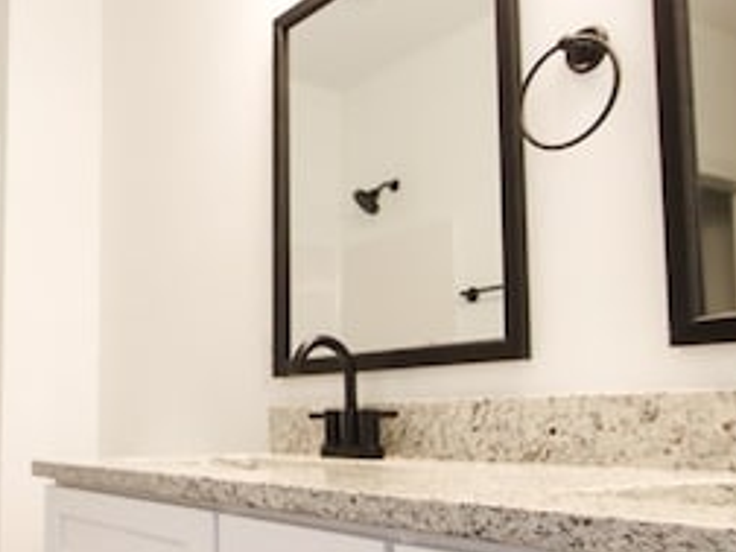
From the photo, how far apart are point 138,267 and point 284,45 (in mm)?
788

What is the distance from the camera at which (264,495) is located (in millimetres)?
900

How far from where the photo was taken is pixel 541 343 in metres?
1.33

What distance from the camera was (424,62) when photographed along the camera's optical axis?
5.20 feet

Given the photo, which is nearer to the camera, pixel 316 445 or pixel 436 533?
pixel 436 533

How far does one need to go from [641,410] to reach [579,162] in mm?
376

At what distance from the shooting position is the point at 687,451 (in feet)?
3.61

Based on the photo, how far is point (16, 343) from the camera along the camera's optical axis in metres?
2.32

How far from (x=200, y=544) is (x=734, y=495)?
0.61 meters

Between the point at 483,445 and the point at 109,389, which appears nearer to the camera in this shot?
the point at 483,445

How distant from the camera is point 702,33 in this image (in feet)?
3.98

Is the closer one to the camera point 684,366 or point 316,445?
point 684,366

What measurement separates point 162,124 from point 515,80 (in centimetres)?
119

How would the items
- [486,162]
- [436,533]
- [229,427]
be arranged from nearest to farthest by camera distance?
[436,533] < [486,162] < [229,427]

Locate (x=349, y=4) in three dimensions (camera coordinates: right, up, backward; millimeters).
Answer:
(-53, 538, -1748)

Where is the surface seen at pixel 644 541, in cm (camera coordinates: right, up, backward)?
(17, -17, -58)

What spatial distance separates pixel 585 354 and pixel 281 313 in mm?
709

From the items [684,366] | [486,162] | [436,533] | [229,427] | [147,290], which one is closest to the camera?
[436,533]

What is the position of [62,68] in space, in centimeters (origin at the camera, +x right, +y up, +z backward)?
(-96, 64, -255)

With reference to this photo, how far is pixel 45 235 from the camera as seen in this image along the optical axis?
243 centimetres

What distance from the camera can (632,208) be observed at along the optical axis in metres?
1.25

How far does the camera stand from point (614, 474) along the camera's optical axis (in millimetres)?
1117

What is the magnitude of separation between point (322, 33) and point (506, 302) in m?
0.77
